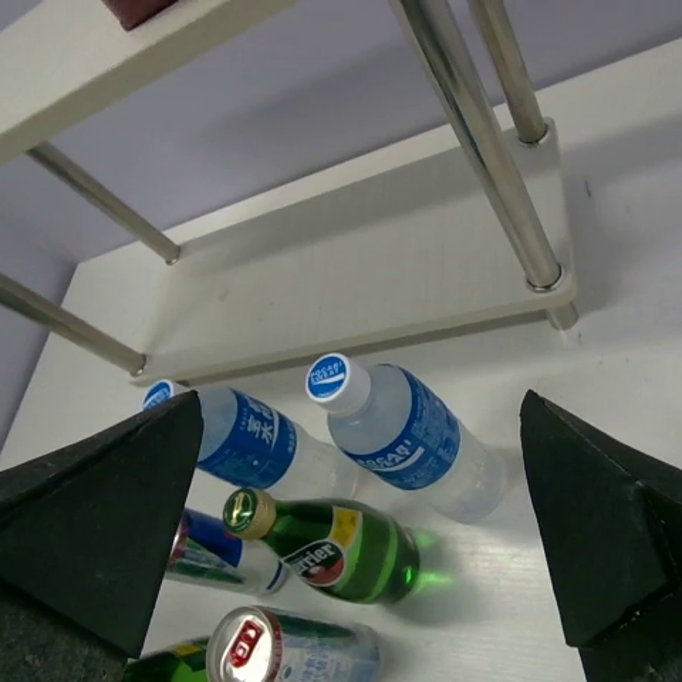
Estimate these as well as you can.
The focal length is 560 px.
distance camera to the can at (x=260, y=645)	33 cm
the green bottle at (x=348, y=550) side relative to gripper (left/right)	left
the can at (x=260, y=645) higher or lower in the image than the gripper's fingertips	lower
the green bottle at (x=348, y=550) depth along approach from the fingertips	4 cm
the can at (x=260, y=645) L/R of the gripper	left
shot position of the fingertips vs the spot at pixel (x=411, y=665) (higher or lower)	higher
